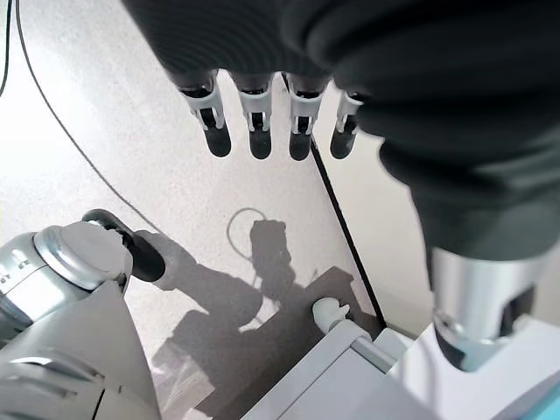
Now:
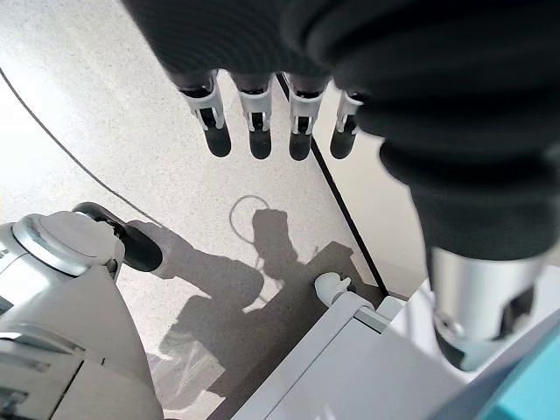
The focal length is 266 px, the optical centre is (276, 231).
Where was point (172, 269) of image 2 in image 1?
[173, 281]
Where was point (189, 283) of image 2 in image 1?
[188, 296]
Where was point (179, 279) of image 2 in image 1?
[179, 292]
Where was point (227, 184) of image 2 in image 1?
[236, 202]
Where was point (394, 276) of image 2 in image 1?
[394, 309]
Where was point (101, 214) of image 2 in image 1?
[111, 222]
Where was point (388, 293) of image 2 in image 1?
[386, 325]
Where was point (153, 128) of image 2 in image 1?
[171, 143]
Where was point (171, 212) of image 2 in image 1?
[179, 224]
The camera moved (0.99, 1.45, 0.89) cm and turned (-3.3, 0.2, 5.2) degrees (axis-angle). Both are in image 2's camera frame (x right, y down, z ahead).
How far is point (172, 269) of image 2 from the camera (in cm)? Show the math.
Match in image 1: (173, 281)
Lens distortion: small
Corrected for the turn = (173, 281) rotated by (3.3, -0.2, -5.2) degrees = (177, 274)
Disparity in x = 177 − 172 = 5 px, too small to triangulate
Depth by eye ≈ 66.5 cm
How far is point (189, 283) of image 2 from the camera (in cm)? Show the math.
Match in image 1: (188, 296)
Lens distortion: small
Corrected for the turn = (188, 296) rotated by (3.3, -0.2, -5.2) degrees = (194, 288)
Disparity in x = 194 − 189 = 5 px, too small to triangulate
Depth by eye ≈ 68.4 cm
